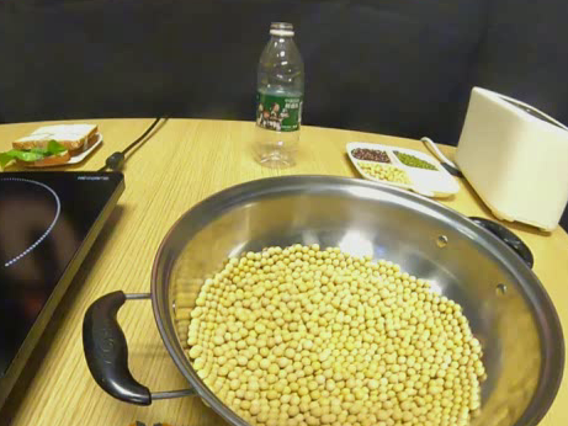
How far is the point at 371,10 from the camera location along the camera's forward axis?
70.9 centimetres

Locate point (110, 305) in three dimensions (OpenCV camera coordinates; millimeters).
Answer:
(-92, 57, 192)

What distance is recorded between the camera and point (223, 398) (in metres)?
0.206

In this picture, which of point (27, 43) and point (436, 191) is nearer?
point (436, 191)

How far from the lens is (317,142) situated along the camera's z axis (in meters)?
0.691

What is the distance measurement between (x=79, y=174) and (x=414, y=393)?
38.3 cm

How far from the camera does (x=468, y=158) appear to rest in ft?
1.908

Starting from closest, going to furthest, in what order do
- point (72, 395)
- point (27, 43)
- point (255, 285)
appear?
point (72, 395) → point (255, 285) → point (27, 43)

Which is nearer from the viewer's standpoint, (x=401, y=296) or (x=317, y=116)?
(x=401, y=296)

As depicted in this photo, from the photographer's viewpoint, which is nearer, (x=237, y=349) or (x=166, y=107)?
(x=237, y=349)

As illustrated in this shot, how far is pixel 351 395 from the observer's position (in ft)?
0.741

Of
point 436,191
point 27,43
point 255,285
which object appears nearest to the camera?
point 255,285

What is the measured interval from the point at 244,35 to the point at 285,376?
71.4 cm

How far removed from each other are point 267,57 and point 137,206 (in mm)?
282

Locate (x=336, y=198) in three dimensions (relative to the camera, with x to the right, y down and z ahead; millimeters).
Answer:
(48, -15, 351)

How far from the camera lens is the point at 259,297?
0.947 ft

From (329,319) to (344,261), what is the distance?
71 mm

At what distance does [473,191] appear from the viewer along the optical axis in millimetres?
582

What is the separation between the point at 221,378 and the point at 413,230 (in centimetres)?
21.8

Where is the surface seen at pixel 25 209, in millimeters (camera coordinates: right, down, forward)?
(-229, -8, 299)

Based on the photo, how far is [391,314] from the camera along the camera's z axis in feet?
0.966

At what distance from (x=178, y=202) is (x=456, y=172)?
467mm

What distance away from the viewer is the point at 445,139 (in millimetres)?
875
